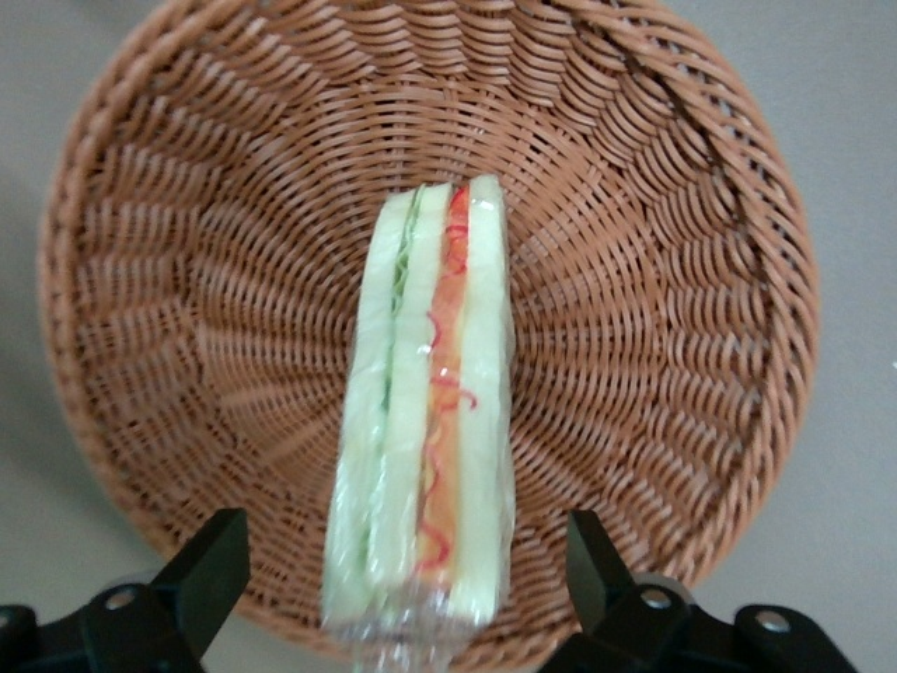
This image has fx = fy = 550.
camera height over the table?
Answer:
Roughly 25 centimeters.
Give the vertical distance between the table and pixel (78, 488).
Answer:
Roughly 0 centimeters.
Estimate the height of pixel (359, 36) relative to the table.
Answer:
Roughly 3 centimeters.
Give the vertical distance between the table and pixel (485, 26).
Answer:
Roughly 3 centimeters.
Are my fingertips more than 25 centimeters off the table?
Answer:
No.
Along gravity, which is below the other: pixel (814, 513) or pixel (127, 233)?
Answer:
Pixel (814, 513).
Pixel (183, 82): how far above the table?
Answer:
Roughly 4 centimeters.
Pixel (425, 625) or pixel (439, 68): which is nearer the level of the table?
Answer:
Pixel (439, 68).
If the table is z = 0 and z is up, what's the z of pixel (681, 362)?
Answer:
Roughly 2 centimeters.
